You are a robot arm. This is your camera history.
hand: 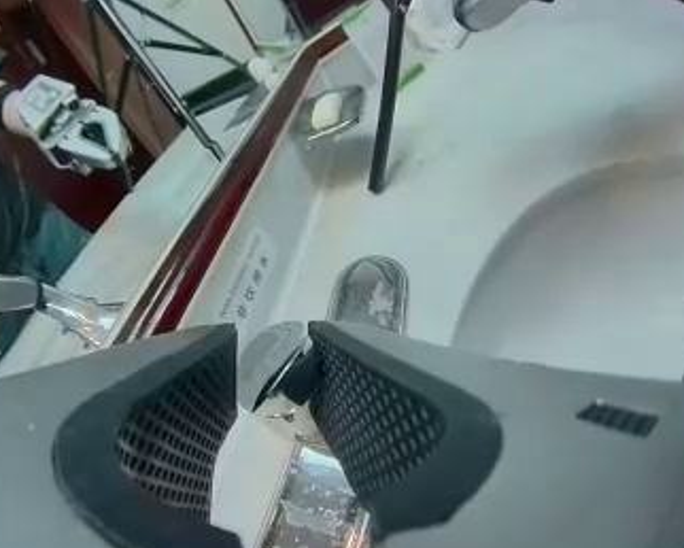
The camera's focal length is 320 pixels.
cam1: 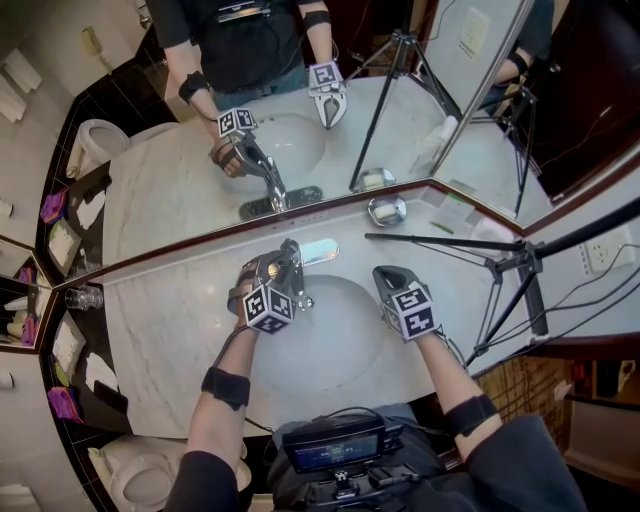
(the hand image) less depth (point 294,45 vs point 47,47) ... point 294,45
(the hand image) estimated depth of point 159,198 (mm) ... 611
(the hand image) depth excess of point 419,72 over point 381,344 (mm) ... 359
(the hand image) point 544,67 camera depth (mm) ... 354
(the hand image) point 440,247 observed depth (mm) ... 291
